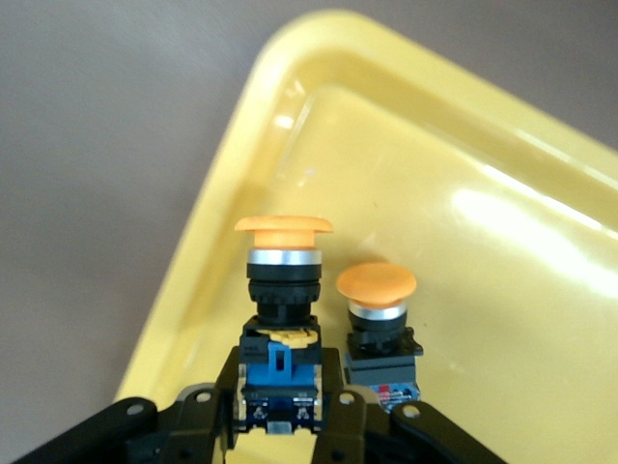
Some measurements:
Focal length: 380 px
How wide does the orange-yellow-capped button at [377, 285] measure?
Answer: 1.4 inches
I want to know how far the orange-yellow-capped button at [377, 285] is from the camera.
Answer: 6.9 inches
